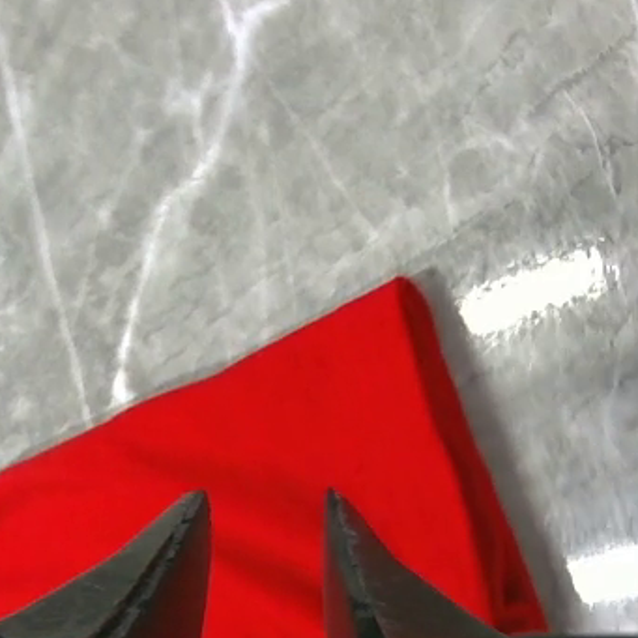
Laterally, the red cloth at pixel [347, 405] lies away from the gripper tips by 2.1 cm to the right.
In the pointing direction, the distance still to close between the jaws and the red cloth at pixel [347, 405] is 5.6 cm.
